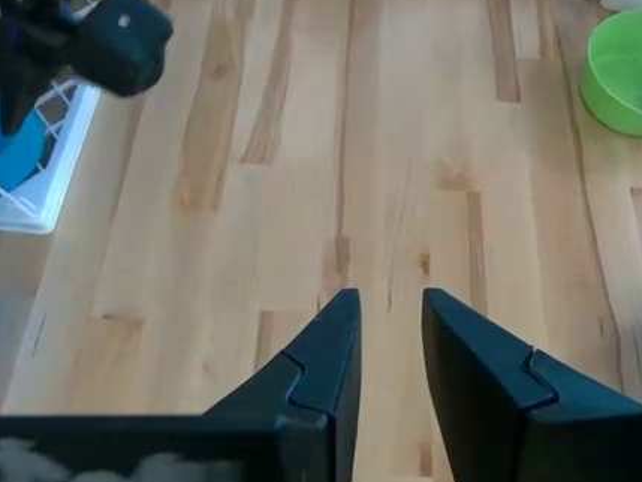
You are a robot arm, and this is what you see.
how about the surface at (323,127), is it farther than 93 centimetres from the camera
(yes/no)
No.
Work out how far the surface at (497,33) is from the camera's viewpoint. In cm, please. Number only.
47.2
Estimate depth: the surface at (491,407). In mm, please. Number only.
67
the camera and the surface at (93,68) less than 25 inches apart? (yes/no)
Yes.
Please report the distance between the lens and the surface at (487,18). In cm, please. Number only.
48.1
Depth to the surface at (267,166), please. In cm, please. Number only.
42.8
